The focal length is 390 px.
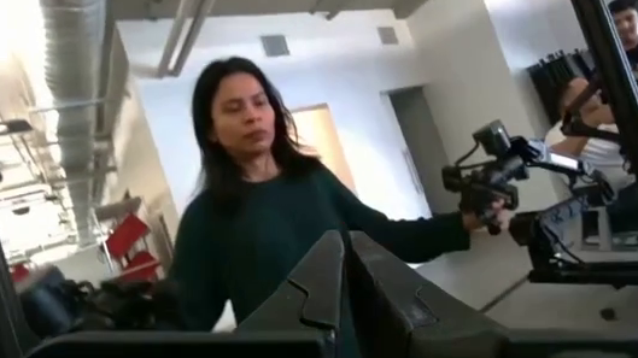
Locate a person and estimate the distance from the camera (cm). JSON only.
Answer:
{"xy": [256, 223], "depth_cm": 68.8}

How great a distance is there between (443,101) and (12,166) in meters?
4.639

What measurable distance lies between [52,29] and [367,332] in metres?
3.216

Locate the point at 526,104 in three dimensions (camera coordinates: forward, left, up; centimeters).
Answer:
(371.7, -195.5, 70.4)

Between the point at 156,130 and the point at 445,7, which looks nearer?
the point at 156,130

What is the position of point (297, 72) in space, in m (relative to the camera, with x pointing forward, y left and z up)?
(3.889, 0.215, 1.043)

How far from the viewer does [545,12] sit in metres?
3.806

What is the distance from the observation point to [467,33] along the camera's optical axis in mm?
3982

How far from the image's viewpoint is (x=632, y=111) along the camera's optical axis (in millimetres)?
695

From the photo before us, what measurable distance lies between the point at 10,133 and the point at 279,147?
158.05 inches

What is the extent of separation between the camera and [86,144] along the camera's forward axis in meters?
4.131

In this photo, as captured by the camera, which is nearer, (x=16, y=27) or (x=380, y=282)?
(x=380, y=282)

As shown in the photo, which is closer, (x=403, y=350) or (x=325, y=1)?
(x=403, y=350)

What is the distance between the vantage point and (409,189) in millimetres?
4021

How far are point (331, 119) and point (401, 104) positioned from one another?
0.877 meters

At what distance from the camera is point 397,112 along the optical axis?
420.8 centimetres

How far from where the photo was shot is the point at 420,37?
172.62 inches

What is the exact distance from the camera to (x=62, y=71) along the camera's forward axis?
119.54 inches
